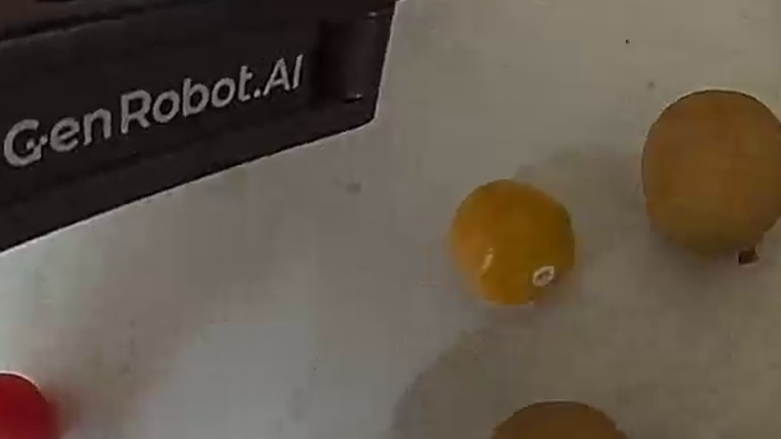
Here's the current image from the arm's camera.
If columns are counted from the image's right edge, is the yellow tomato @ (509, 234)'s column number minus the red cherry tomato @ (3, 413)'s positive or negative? Negative.
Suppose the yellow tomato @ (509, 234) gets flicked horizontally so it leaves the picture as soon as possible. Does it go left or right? Right.
